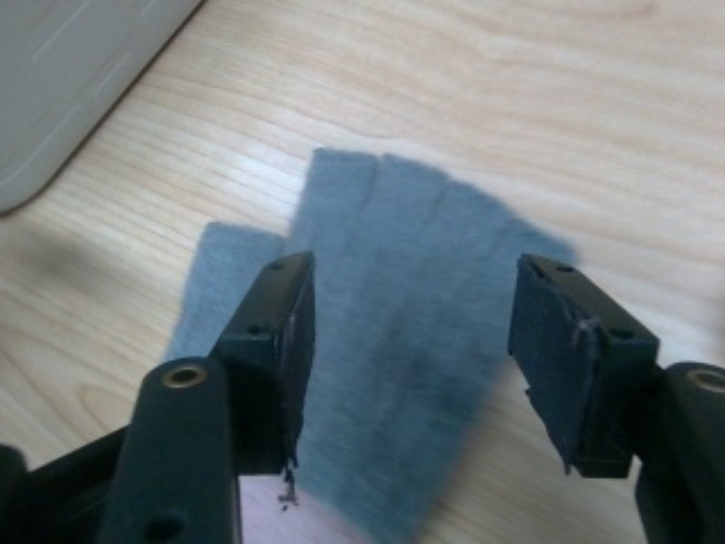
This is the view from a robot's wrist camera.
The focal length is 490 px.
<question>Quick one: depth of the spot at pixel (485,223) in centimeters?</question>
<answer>15.9 cm</answer>
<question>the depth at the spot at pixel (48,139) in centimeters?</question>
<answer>18.8 cm</answer>
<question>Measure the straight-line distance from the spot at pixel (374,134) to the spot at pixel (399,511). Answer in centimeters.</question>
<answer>12.8 cm</answer>
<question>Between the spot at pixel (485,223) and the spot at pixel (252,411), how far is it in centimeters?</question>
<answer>11.0 cm</answer>
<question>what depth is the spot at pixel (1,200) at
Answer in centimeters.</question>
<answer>18.7 cm</answer>
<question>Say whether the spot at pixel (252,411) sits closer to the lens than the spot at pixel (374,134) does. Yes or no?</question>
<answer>yes</answer>
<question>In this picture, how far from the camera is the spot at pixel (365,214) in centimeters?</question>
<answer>16.9 cm</answer>
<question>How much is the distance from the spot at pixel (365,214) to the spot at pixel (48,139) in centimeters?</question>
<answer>12.7 cm</answer>
